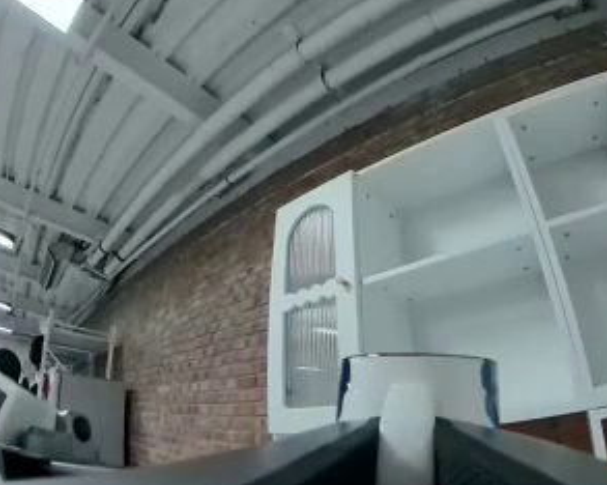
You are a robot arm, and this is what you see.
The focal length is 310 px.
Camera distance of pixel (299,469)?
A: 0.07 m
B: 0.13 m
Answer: A
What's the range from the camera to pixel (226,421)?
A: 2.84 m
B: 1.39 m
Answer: B
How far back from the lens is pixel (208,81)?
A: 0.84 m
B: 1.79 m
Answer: B
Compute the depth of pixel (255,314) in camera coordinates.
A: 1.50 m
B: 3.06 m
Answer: A
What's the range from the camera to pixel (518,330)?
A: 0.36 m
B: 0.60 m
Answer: B
